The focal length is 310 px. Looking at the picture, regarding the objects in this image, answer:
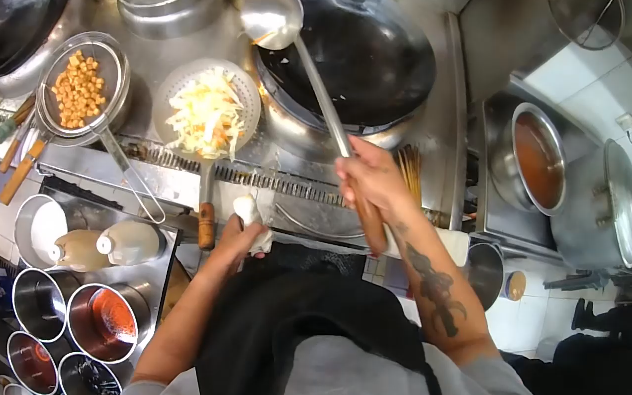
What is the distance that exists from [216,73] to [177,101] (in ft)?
0.393

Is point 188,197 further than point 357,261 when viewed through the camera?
No

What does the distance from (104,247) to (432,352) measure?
49.3 centimetres

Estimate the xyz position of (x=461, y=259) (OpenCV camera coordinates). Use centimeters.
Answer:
(40.8, 17.0, 76.9)

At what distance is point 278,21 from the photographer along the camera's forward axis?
55.9cm

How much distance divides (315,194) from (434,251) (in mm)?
457

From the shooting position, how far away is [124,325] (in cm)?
56.9

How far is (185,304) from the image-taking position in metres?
0.441

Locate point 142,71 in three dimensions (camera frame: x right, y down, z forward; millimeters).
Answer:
(-528, -397, 777)

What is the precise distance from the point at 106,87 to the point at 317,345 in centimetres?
71.7

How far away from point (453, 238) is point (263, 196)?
528 mm

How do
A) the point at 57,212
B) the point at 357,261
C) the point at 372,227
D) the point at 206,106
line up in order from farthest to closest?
the point at 357,261 → the point at 206,106 → the point at 57,212 → the point at 372,227

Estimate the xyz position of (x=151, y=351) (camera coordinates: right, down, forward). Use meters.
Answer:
(-0.242, 0.243, 0.377)

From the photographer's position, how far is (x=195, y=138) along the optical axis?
669 millimetres

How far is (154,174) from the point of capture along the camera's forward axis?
663 millimetres

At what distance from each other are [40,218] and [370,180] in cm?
71.4

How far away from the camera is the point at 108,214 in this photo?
653mm

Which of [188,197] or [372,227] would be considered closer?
[372,227]

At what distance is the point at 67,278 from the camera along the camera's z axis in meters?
0.543

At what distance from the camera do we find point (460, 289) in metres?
0.365

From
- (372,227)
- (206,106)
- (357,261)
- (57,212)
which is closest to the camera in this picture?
(372,227)

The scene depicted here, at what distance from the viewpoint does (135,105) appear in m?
0.764
